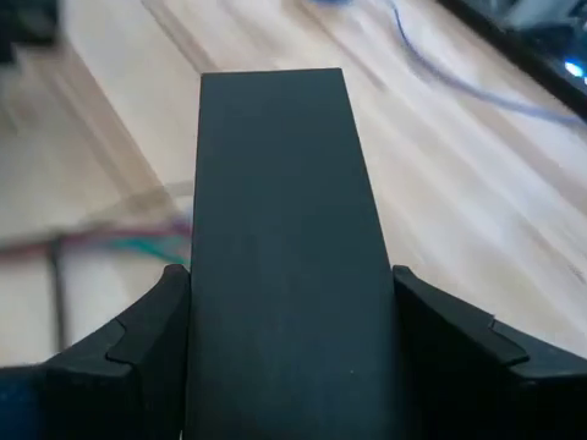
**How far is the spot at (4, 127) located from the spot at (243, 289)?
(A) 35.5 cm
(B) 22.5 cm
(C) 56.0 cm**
B

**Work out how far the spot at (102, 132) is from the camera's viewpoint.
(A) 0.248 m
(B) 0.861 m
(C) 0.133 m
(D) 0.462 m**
A

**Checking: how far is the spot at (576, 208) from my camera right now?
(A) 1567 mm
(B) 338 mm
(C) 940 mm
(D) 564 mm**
B

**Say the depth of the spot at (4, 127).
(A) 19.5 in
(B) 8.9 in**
B

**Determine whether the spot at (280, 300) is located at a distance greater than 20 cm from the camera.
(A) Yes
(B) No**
B

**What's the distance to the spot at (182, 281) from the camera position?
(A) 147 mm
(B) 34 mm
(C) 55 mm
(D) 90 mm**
D

